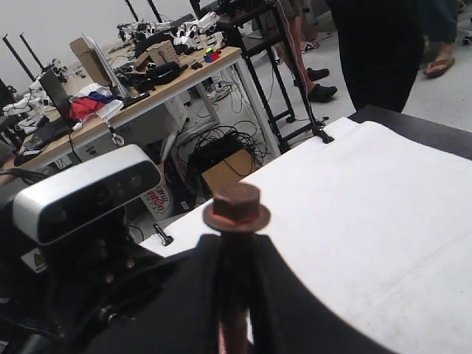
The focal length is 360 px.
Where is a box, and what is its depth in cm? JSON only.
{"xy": [87, 57], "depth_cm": 192.5}
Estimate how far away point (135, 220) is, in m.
2.197
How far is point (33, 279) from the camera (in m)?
0.236
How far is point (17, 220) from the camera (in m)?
0.187
